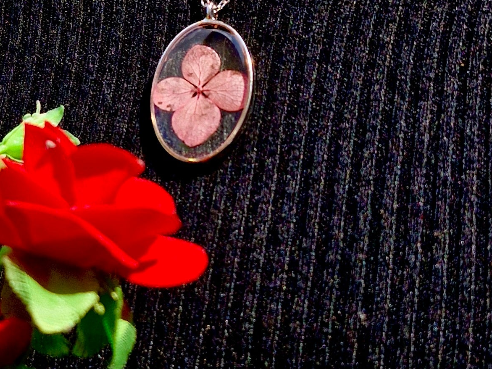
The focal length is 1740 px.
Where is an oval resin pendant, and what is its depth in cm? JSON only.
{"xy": [201, 90], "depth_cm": 51.4}
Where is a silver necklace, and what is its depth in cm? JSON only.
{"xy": [214, 45], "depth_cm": 52.0}
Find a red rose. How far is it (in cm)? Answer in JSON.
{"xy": [82, 213], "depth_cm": 36.5}
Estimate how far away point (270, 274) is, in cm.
48.7
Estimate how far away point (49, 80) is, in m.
0.536
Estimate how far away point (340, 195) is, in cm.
49.2
